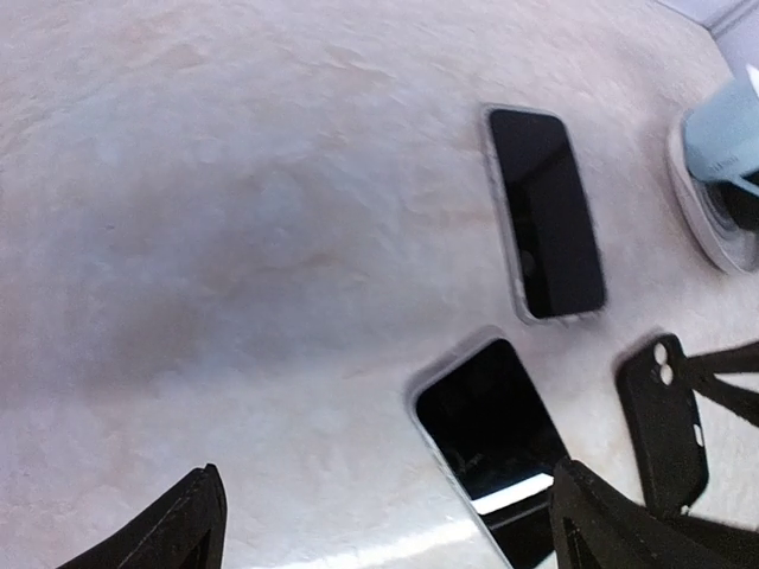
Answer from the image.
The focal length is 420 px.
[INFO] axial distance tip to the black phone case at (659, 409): 12.7cm.
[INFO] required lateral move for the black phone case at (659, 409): Right.
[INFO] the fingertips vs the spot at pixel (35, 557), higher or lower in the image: Higher.
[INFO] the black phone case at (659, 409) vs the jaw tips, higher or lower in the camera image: Higher.
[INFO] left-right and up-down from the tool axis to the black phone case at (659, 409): Right by 21.0cm; down by 11.1cm.
